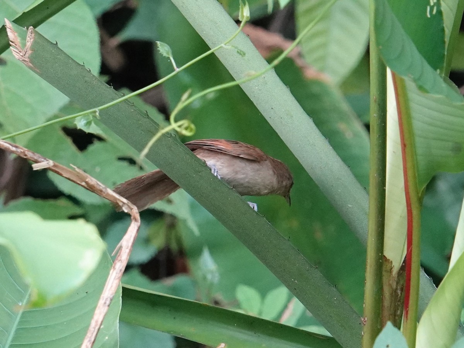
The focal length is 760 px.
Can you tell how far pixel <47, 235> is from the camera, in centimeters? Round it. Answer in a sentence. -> In this image, the depth of pixel <47, 235> is roughly 30 cm.
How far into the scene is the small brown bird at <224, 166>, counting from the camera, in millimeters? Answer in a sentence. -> The z-distance from the camera to the small brown bird at <224, 166> is 655 mm.
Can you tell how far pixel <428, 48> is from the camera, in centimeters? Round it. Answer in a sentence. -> In camera coordinates, pixel <428, 48> has a depth of 41 cm.
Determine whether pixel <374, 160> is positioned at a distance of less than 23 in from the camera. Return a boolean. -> true
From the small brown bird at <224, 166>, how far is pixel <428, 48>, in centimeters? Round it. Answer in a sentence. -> Pixel <428, 48> lies at a distance from the small brown bird at <224, 166> of about 28 cm.
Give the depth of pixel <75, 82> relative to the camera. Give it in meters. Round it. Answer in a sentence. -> Pixel <75, 82> has a depth from the camera of 0.39 m.
